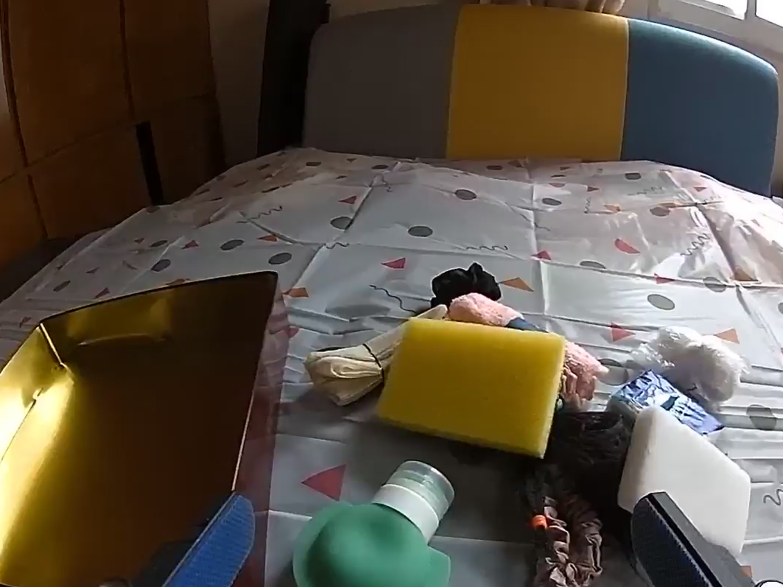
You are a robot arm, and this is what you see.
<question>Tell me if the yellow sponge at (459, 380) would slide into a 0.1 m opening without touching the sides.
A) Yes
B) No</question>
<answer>A)</answer>
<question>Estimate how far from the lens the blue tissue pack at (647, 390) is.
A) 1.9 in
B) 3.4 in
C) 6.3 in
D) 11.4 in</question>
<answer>D)</answer>
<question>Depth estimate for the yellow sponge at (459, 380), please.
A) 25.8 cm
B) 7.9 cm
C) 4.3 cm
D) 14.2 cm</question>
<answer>A)</answer>
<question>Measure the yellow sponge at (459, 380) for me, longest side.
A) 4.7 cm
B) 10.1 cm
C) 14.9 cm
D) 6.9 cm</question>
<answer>B)</answer>
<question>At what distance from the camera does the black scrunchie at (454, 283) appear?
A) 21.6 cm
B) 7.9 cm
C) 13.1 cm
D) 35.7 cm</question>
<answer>D)</answer>
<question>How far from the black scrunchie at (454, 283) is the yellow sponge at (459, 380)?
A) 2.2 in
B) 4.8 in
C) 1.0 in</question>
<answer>B)</answer>
